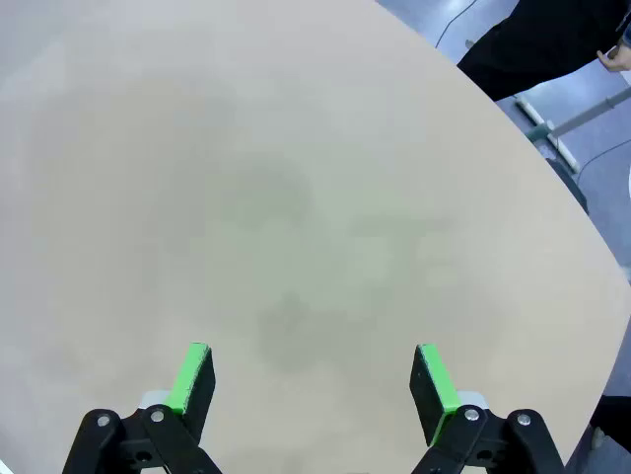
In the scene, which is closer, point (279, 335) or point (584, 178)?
point (279, 335)

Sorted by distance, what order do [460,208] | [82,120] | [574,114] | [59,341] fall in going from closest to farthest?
1. [59,341]
2. [82,120]
3. [460,208]
4. [574,114]

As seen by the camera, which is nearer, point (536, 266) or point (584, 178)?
point (536, 266)

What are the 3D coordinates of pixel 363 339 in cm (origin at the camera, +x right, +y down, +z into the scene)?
(3.5, 7.3, 26.6)

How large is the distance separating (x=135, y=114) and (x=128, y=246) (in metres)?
0.11

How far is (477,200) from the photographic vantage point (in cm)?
30.9

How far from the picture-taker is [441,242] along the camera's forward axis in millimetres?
293

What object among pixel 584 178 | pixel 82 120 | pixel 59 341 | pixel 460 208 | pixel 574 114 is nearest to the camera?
pixel 59 341

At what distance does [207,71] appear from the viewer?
27.2 cm

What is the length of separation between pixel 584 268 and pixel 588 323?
6.6cm

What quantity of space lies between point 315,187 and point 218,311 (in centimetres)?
11.9

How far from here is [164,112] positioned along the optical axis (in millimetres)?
259

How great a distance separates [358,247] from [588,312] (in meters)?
0.30

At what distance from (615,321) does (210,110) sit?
528 millimetres

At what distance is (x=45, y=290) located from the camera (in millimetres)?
218

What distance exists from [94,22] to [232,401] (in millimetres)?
372

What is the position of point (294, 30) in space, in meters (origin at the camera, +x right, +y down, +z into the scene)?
(-0.021, -0.201, 0.296)

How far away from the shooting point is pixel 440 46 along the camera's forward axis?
145.8cm

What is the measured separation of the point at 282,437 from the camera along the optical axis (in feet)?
0.79

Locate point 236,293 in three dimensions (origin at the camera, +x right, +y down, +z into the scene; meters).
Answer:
(-0.058, 0.036, 0.251)

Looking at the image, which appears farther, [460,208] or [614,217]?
[614,217]

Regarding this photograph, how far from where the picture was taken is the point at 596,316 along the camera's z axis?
332mm

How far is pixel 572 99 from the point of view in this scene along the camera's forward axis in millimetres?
1683
